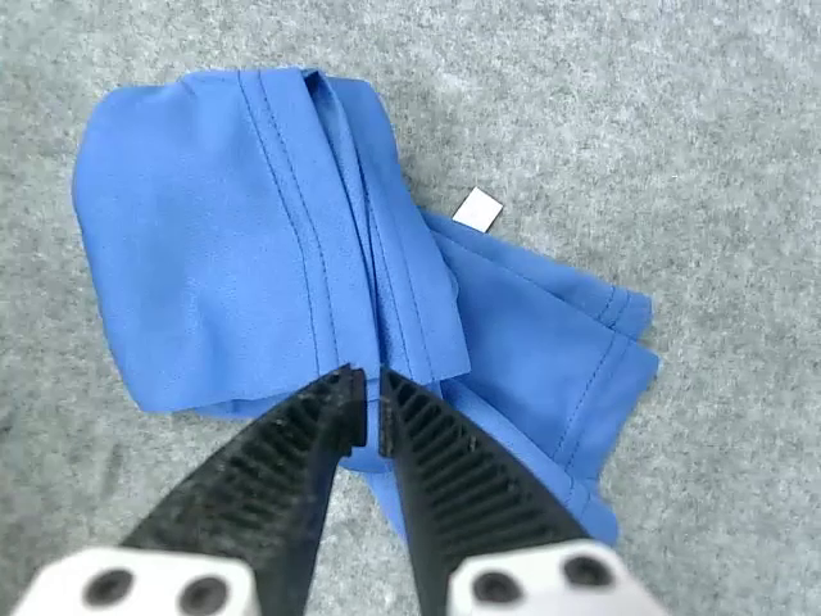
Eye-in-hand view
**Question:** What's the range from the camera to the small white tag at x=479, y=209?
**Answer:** Looks like 23.3 cm.

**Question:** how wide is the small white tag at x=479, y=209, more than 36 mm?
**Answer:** No.

